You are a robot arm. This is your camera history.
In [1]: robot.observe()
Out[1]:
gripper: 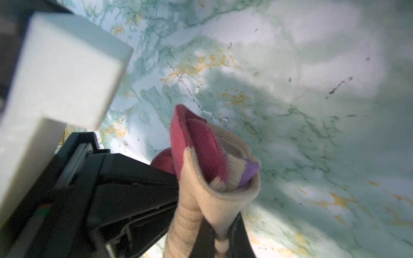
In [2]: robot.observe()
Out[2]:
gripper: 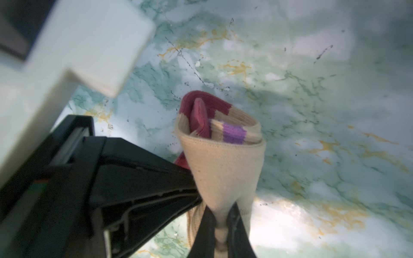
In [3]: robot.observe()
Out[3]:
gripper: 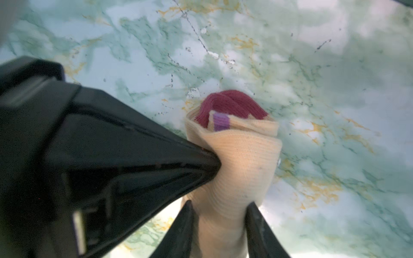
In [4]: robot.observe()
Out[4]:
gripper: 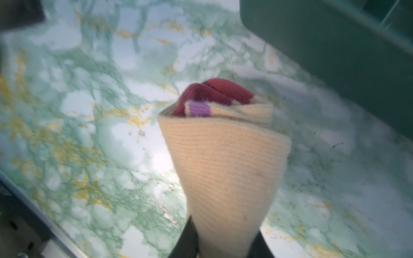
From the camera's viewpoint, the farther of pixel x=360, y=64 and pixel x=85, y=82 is pixel x=85, y=82.
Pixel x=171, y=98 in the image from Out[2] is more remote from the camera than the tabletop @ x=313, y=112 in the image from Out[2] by 4.0 centimetres.
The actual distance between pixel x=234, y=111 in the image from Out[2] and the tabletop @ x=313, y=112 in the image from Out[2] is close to 5.8 centimetres.
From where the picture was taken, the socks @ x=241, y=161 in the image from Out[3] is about 8.1 centimetres away.
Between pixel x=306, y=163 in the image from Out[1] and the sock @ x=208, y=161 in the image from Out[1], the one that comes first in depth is the sock @ x=208, y=161 in the image from Out[1].
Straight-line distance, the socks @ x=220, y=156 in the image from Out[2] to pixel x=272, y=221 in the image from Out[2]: 9.1 centimetres.
